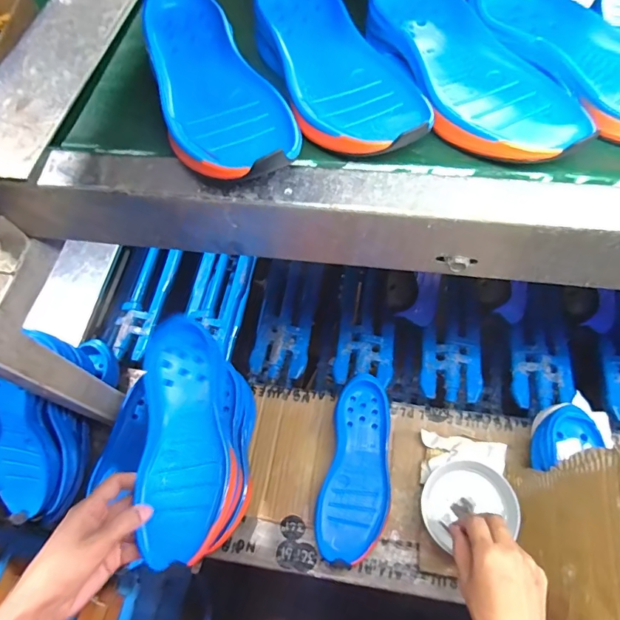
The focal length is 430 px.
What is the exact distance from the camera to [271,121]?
0.340 metres

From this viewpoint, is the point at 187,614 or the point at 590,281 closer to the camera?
the point at 590,281

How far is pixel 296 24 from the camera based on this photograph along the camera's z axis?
1.254 ft

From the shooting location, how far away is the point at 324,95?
348mm

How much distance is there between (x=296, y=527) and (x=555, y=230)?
47.1 centimetres

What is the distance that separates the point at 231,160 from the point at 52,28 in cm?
27.3

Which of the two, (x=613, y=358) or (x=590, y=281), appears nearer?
(x=590, y=281)

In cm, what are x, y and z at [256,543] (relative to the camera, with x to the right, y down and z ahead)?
(-7.0, 30.8, 55.6)

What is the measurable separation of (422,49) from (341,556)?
21.21 inches

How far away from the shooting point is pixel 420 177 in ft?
1.062

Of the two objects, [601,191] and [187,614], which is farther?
[187,614]

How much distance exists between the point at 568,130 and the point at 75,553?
50.9cm

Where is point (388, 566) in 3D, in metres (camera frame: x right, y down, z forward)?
(0.099, 0.325, 0.529)

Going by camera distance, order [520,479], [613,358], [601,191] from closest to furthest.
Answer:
[601,191], [520,479], [613,358]

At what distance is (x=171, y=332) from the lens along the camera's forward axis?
1.493ft

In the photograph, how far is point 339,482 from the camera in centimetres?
55.6

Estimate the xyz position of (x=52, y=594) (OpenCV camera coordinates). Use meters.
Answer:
(-0.206, 0.228, 0.340)

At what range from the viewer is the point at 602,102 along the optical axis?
32.4 centimetres

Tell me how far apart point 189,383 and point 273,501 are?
23.3 centimetres

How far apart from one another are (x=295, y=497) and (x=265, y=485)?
44 millimetres

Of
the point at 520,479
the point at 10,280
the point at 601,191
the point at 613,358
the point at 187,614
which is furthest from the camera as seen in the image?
the point at 187,614

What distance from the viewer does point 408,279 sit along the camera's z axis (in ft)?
2.243

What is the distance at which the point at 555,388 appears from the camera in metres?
0.656
